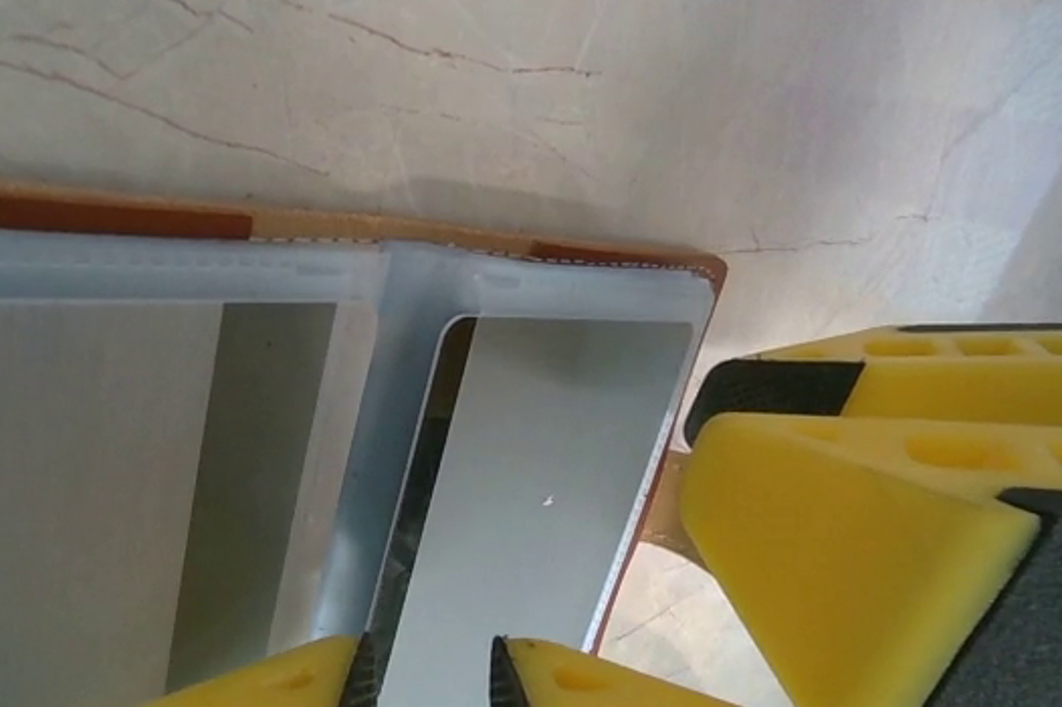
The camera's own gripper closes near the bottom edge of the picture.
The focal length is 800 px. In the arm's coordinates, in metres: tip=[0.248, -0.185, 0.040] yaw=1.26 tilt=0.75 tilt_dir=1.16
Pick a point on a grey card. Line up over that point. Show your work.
Grey card: at (542, 477)
Where the gripper would land: (364, 616)
Gap right in the image ~ 0.030 m
Gap up in the image ~ 0.008 m
Image right, in the arm's axes = (cos(yaw), sin(yaw)) = (cos(1.26), sin(1.26)) = (0.306, 0.952)
Image up, in the arm's axes = (-sin(yaw), cos(yaw)) = (-0.952, 0.306)
Move = gap right * image right + gap up * image up = 0.030 * (0.306, 0.952) + 0.008 * (-0.952, 0.306) = (0.002, 0.031) m
Target = tip + move = (0.248, -0.185) + (0.002, 0.031) = (0.250, -0.154) m
Length of the move = sqrt(0.002**2 + 0.031**2) = 0.031 m
Lined up before moving (within 0.02 m)? 0.031 >= 0.02, so no
